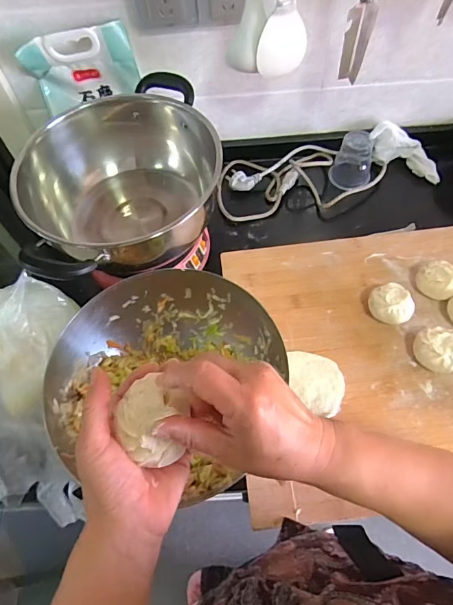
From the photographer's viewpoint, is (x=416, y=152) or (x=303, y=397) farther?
(x=416, y=152)

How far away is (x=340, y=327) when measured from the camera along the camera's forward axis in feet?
1.928

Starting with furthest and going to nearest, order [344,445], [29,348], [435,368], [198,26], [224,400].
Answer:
[198,26] > [435,368] > [29,348] > [344,445] > [224,400]

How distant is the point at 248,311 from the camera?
527mm

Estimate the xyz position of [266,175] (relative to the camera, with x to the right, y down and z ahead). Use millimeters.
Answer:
(75, -238, 756)

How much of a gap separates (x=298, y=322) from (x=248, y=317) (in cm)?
10.1

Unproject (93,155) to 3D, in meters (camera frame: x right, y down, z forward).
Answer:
(-0.189, -0.207, 0.570)

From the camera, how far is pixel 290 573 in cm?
35.5

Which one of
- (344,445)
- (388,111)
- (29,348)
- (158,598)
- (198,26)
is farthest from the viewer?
(158,598)

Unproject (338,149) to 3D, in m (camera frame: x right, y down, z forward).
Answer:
(0.199, -0.271, 0.714)

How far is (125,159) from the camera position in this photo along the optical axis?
0.589 m

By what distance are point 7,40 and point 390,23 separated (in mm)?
558

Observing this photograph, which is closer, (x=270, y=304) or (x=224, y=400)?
(x=224, y=400)

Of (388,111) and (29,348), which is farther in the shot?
(388,111)

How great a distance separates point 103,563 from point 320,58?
0.699m

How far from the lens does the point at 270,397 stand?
260 mm

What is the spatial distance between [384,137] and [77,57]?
521mm

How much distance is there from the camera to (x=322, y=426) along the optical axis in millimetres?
287

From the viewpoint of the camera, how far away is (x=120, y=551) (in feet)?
0.857

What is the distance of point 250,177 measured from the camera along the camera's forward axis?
2.389 feet

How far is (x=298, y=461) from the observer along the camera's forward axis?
0.876 feet

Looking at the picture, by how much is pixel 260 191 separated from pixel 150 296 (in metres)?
0.327

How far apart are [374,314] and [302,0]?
45.4cm
